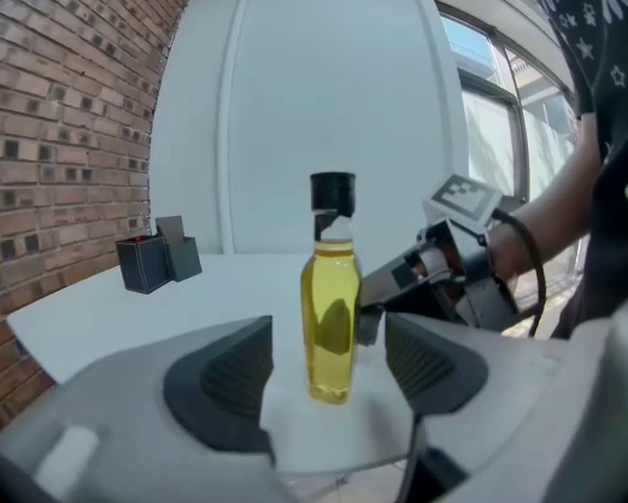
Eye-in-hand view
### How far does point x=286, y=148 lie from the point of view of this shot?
The camera is 0.569 m from point x=286, y=148.

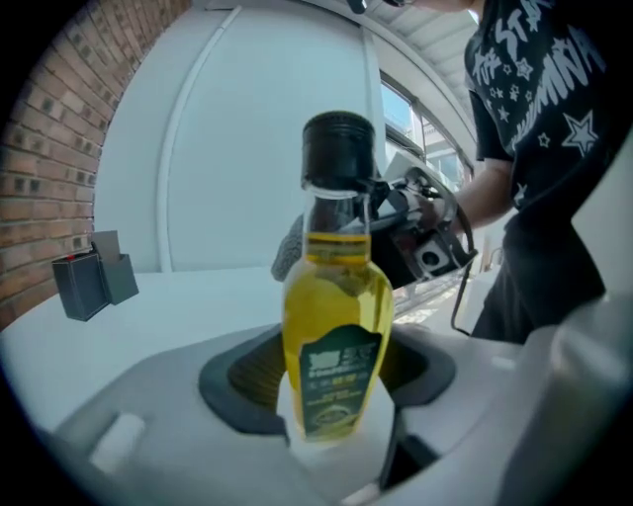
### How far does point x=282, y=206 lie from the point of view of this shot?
The camera is 0.554 m from point x=282, y=206.

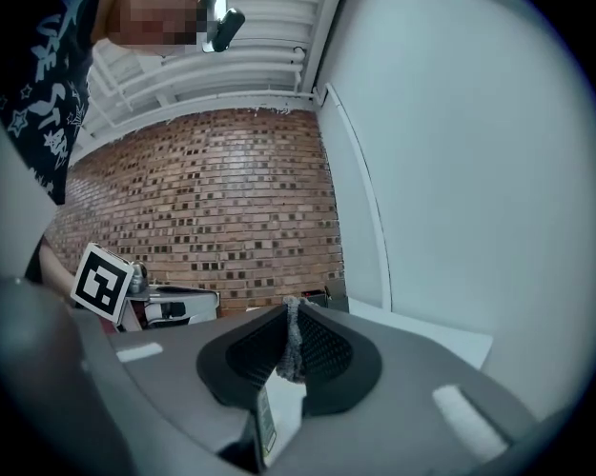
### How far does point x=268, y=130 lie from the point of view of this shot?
The camera is 0.998 m from point x=268, y=130.

